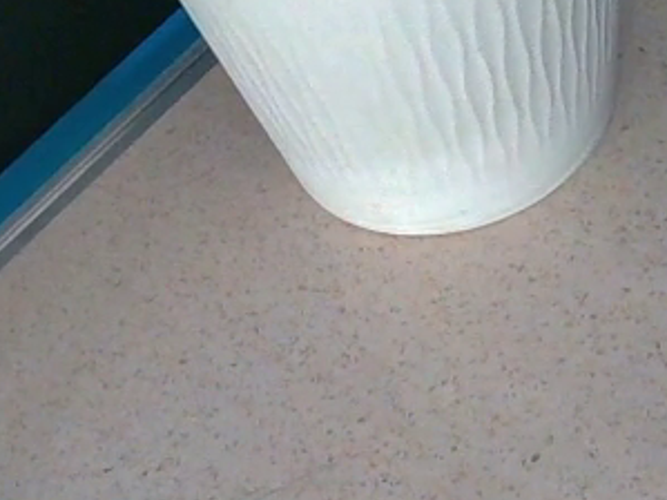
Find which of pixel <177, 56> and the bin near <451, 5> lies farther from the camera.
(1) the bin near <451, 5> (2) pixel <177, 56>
2

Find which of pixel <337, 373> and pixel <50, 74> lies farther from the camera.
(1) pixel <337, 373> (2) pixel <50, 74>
2

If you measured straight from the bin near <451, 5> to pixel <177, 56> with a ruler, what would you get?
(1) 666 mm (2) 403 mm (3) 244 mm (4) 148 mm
2

